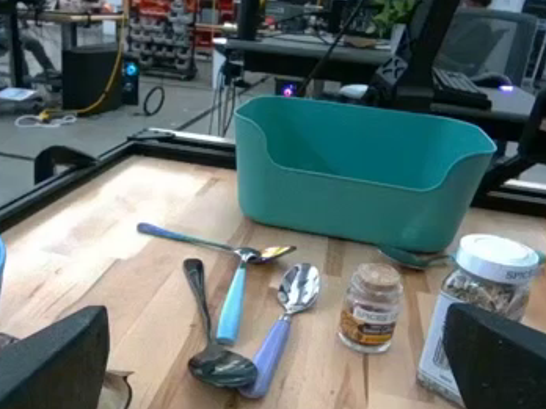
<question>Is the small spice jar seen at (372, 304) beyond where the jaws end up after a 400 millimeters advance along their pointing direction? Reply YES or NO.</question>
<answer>NO.</answer>
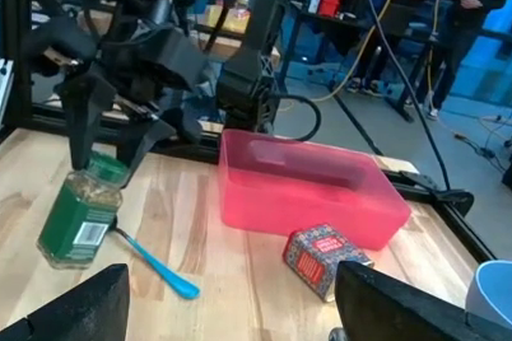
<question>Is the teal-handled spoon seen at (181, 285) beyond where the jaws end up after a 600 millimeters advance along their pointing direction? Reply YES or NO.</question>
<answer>NO.</answer>
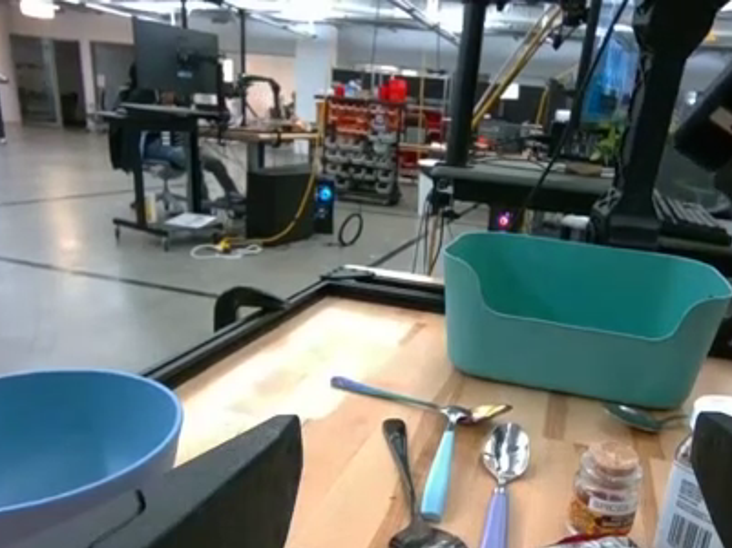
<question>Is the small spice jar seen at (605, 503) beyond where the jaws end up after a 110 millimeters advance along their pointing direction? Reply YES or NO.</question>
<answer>YES.</answer>
